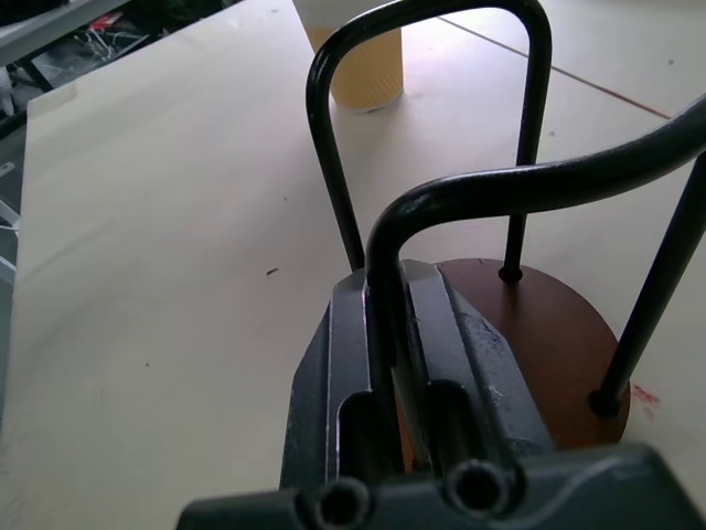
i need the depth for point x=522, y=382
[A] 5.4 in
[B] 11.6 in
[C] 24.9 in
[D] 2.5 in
D
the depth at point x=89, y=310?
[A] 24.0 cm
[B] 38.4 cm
A
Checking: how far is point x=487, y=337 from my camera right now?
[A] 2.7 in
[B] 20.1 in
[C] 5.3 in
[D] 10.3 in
A
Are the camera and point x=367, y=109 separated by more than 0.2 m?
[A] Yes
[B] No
A
